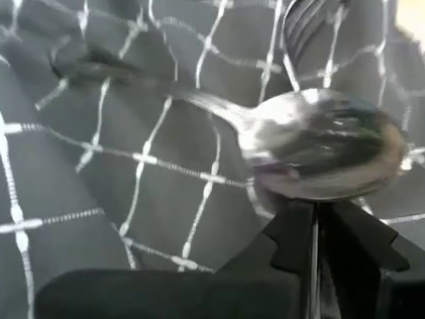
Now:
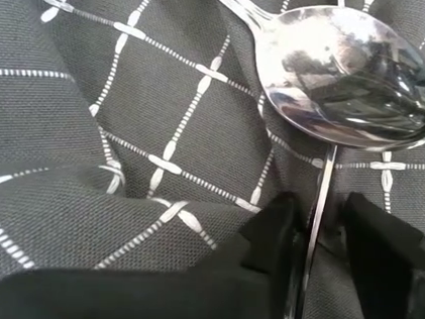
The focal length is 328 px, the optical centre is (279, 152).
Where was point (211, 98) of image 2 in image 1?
[214, 199]
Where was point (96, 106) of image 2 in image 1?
[125, 225]
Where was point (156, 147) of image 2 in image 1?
[176, 249]
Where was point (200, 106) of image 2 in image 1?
[206, 209]
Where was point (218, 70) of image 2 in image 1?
[217, 173]
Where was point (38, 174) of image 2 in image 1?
hidden
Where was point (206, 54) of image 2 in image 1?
[206, 162]
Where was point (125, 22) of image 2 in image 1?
[141, 152]
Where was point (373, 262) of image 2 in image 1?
on the gripper
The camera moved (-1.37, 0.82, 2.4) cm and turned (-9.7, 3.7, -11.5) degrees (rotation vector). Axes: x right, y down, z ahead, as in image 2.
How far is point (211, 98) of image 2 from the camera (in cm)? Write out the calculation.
In image 1: (214, 199)
Lens distortion: small
Corrected for the turn = (214, 199) rotated by (9.7, -3.7, 11.5) degrees = (190, 128)
Parallax in y = 128 - 98 = 30 px
Pixels from centre = 128 - 152 = -24 px
Depth = (focal length × move down - pixels from centre × move ahead) / parallax = (328 × 0.82 - (-24) × 2.4) / 30 = (268.96 - (-57.6)) / 30 = 326.56 / 30 = 10.9 cm
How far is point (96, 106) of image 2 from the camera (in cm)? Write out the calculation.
In image 1: (125, 225)
Lens distortion: small
Corrected for the turn = (125, 225) rotated by (9.7, -3.7, 11.5) degrees = (95, 136)
Parallax in y = 136 - 106 = 30 px
Pixels from centre = 136 - 152 = -16 px
Depth = (focal length × move down - pixels from centre × move ahead) / parallax = (328 × 0.82 - (-16) × 2.4) / 30 = (268.96 - (-38.4)) / 30 = 307.36 / 30 = 10.2 cm
